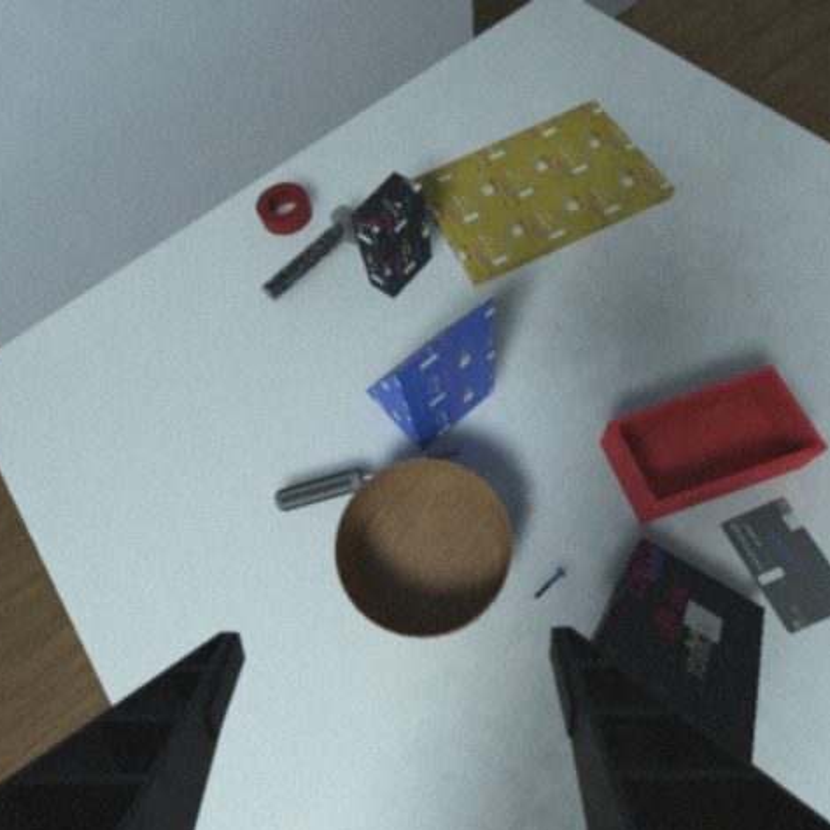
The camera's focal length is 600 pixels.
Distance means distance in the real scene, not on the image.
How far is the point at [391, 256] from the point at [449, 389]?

Roughly 150 millimeters.

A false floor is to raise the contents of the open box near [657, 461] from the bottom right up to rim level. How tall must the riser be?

Roughly 38 millimeters.

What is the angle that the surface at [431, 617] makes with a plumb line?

Roughly 90 degrees.

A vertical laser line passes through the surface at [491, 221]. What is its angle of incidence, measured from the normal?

Roughly 0 degrees.

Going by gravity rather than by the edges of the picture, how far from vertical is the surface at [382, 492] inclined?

Roughly 9 degrees.

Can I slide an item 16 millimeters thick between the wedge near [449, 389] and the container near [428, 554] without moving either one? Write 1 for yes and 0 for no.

1

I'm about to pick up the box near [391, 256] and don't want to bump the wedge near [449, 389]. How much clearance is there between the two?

Roughly 58 millimeters.

